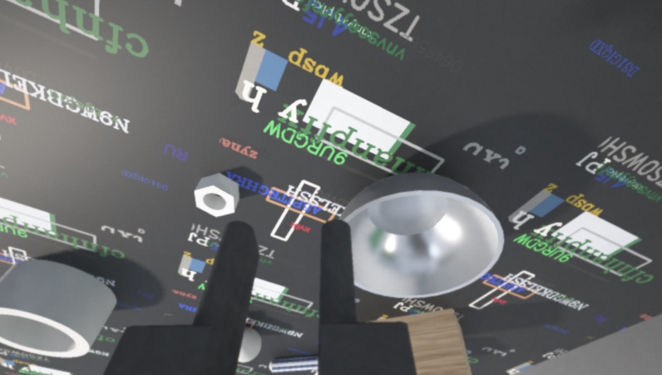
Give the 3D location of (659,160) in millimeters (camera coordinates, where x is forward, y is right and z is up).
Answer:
(199, 198, 17)

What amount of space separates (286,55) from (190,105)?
0.218 feet

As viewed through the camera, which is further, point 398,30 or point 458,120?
point 458,120

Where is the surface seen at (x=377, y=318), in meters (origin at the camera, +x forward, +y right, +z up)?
(0.345, 0.049, -0.137)

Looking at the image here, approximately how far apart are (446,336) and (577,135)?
20.7 centimetres

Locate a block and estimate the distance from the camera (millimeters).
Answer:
[438, 351], 300 millimeters

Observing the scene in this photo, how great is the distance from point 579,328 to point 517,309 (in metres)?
0.078

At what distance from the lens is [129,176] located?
23.4cm

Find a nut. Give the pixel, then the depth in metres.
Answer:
(214, 200), 0.237 metres

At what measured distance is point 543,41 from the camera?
16.0 cm

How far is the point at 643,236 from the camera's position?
0.242 metres

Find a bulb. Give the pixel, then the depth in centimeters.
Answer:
(249,345), 35.1 centimeters

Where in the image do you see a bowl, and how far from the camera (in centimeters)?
(420,236), 24.8 centimeters

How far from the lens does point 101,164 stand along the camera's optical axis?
228mm

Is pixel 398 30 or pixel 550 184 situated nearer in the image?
pixel 398 30

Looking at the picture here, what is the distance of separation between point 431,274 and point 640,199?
146 mm

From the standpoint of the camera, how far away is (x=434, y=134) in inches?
7.76

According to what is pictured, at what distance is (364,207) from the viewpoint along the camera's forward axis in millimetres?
181

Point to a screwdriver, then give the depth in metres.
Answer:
(293, 364), 0.411 metres

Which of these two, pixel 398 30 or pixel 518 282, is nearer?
pixel 398 30

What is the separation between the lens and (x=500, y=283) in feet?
0.956

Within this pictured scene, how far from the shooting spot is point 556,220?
0.778ft
